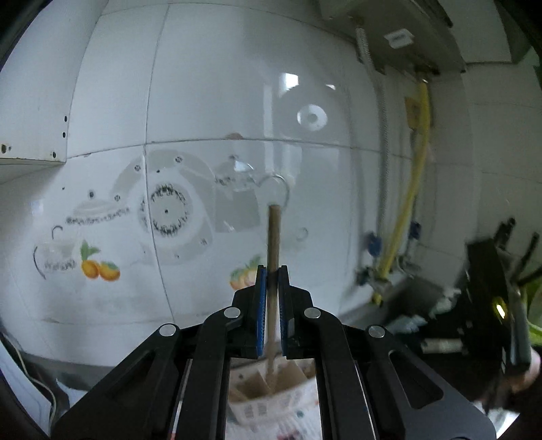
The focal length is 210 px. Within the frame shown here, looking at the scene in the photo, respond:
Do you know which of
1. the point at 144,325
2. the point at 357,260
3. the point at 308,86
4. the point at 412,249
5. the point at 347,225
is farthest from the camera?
the point at 412,249

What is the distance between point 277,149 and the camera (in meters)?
0.286

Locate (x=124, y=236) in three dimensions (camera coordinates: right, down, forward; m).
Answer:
(-0.191, 0.022, 0.219)

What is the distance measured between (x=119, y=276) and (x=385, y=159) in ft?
1.509

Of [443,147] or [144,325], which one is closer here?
[144,325]

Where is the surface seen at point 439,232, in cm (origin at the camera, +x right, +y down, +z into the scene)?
(47.3, 3.9, 45.4)

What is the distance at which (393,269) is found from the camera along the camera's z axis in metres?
0.463

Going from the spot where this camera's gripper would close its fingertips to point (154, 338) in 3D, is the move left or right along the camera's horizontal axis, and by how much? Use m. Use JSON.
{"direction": "left", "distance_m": 0.043}

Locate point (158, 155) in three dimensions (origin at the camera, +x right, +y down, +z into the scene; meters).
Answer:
(-0.140, -0.078, 0.221)

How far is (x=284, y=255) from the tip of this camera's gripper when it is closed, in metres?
0.196

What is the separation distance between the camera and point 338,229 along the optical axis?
14.30 inches

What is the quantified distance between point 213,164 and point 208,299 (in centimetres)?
19.4

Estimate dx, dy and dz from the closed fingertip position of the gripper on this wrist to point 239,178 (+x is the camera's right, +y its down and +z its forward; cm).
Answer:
(-4.4, -8.9, 14.1)

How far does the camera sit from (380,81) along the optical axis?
351 millimetres

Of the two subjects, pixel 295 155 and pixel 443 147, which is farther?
pixel 443 147

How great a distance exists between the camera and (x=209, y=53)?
0.213m

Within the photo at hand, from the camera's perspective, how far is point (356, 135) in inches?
13.56

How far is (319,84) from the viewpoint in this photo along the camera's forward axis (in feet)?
0.959

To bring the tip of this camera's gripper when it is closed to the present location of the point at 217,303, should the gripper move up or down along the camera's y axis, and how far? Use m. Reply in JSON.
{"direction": "down", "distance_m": 0.094}

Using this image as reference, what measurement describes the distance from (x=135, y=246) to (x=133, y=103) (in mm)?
186

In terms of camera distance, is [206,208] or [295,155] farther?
[295,155]

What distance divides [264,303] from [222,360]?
0.130ft

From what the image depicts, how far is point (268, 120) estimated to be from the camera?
10.68 inches

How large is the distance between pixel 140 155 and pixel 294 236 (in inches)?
9.91

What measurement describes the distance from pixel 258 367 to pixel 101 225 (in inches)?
12.30

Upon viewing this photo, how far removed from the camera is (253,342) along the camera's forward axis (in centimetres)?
6.8

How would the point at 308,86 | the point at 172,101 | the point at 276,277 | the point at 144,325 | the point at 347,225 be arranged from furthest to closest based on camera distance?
the point at 347,225 > the point at 308,86 > the point at 144,325 > the point at 172,101 > the point at 276,277
